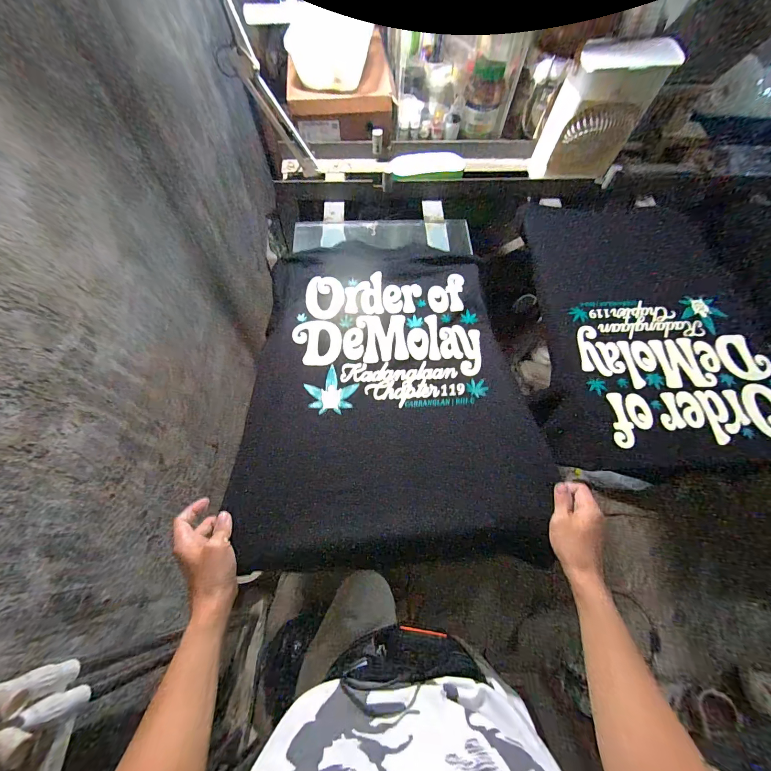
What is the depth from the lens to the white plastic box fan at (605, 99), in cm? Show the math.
Opposite edges: (644, 38), (546, 179)
Physical size parallel to the image plane ≈ 40.5 cm
Size in pixels = √((644 − 546)² + (179 − 38)²) = 172 px
Focal length ≈ 340 px
Depth = focal length × physical size / size in pixels = 340 × 40.5 / 172 = 80.1 cm
